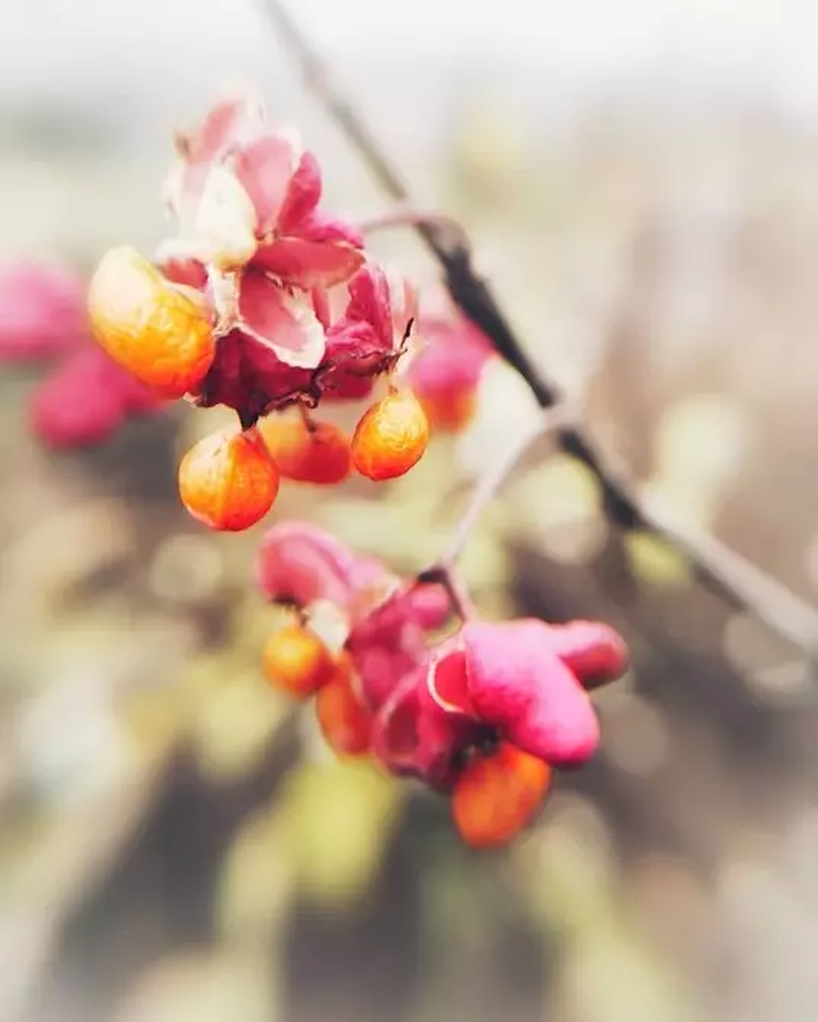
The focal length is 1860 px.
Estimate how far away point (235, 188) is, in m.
0.102
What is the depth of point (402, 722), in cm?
12.0
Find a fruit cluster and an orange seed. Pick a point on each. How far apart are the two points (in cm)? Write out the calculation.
Fruit cluster: at (275, 325), depth ≈ 10.2 cm
Orange seed: at (150, 324), depth ≈ 9.7 cm
Offset across the image ≈ 0.6 cm
Depth offset = 10.2 - 9.7 = 0.5 cm
Distance = sqrt(offset across the image^2 + depth offset^2) = sqrt(0.6^2 + 0.5^2) = 0.8 cm
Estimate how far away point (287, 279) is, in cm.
10.5
